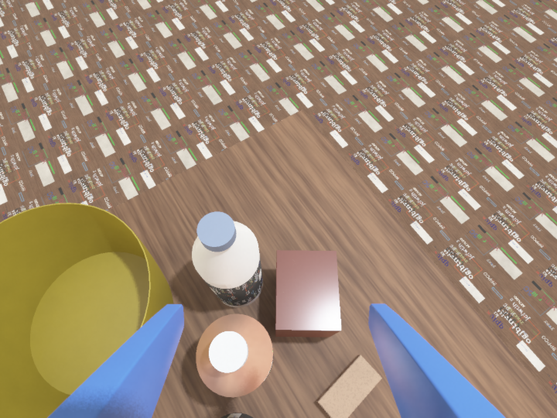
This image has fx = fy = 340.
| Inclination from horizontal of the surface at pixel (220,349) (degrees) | 0 |
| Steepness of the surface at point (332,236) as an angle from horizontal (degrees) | 0 |
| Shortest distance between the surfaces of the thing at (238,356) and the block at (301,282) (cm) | 0.9 |
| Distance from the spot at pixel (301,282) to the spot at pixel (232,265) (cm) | 9.4 |
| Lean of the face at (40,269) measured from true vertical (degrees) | 7 |
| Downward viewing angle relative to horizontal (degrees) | 65 |
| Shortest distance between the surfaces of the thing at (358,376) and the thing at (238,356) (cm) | 6.0 |
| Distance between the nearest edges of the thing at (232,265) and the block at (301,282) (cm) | 1.7 |
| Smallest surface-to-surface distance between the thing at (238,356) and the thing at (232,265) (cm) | 2.3 |
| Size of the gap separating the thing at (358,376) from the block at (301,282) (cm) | 3.7 |
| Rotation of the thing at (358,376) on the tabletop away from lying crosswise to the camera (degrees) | 42 |
